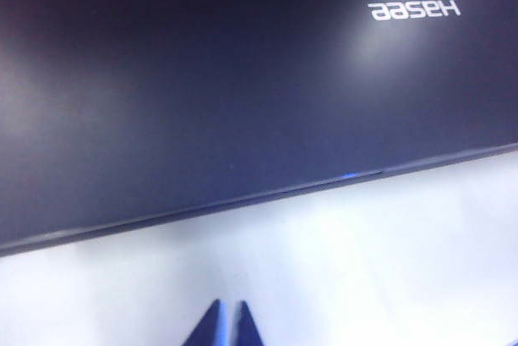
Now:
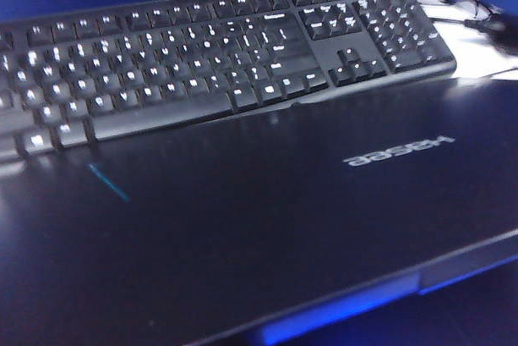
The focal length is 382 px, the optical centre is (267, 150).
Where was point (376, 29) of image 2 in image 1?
out of view
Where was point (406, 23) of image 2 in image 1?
out of view
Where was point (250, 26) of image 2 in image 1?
out of view
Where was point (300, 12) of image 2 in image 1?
out of view
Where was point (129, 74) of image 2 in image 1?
out of view
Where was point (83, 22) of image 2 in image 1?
out of view
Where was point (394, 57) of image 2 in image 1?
out of view
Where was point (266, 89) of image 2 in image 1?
out of view
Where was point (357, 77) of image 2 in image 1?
out of view
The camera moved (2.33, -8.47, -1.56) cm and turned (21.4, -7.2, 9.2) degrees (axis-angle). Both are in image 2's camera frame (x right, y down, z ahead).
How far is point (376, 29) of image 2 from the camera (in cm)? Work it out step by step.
In image 1: out of view, so can't triangulate
Estimated depth ≈ 39.7 cm
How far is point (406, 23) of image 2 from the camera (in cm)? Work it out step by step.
In image 1: out of view, so can't triangulate
Estimated depth ≈ 40.9 cm
